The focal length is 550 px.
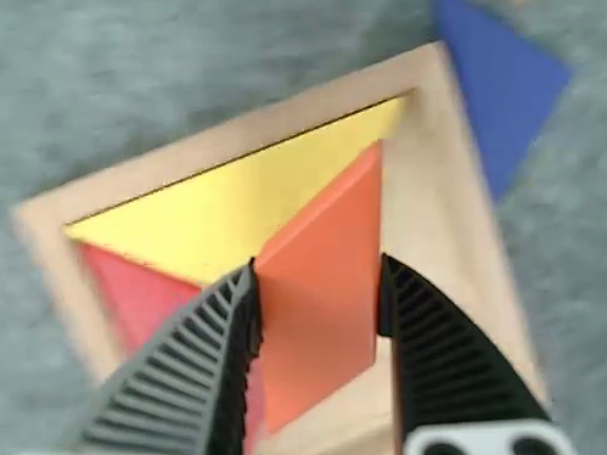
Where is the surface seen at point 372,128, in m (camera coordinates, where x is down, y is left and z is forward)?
(-0.023, -0.016, 0.125)

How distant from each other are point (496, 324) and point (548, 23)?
0.250ft

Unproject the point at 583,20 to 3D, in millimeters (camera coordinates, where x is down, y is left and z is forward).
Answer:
(-49, -66, 127)

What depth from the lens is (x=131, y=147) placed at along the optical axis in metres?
0.132

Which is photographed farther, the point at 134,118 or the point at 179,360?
the point at 134,118

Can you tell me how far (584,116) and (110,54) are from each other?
115 mm

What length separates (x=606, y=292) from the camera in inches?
5.98

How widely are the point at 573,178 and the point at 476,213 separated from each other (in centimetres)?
3.0

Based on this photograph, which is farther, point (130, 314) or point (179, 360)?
point (130, 314)

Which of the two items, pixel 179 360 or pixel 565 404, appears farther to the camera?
pixel 565 404

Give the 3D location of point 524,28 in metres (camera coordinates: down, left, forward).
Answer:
(-0.047, -0.052, 0.127)

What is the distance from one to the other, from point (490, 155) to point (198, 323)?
0.266 ft

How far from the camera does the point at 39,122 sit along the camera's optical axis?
0.421 feet

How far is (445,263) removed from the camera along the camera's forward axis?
0.143 metres

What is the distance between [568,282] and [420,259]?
4.4cm

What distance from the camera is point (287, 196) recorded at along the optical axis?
0.129 metres

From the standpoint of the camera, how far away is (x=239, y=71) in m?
0.127

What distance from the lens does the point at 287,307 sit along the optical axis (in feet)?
0.399

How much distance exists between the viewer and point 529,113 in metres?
0.130

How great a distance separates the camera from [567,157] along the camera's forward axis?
13.9 centimetres

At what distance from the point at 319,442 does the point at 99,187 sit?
0.092 metres
